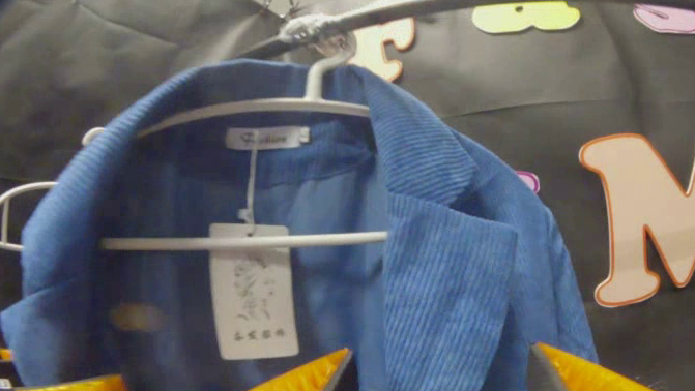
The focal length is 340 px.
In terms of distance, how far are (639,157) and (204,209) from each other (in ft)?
1.859

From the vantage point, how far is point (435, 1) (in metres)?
0.197

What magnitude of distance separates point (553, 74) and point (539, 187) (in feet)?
0.846

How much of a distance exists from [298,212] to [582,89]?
21.67 inches

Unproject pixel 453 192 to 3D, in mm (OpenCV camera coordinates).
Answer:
(59, -2, 178)

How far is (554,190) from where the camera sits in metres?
0.443

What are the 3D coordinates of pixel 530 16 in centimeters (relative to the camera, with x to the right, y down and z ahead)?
(36.6, -47.0, 55.1)

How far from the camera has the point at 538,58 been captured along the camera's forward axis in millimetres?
514

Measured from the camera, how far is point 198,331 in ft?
0.564

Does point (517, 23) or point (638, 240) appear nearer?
point (638, 240)

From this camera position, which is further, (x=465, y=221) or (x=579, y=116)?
(x=579, y=116)

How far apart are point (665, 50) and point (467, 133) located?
501mm

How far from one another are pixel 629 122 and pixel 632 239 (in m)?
0.230

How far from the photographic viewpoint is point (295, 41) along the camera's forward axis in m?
0.233

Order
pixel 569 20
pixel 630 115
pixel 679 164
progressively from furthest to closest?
pixel 569 20, pixel 630 115, pixel 679 164

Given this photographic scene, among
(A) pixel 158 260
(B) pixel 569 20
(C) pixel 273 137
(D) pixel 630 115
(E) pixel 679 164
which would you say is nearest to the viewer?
(A) pixel 158 260

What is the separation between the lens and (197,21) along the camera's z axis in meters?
0.660

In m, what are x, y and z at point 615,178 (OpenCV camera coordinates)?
(0.402, -0.038, 0.382)

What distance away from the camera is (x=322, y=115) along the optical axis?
0.700 ft

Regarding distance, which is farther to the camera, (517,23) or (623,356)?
(517,23)

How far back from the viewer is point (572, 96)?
458mm

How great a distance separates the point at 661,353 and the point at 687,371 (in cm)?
8.3

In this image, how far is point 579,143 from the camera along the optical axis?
1.416ft
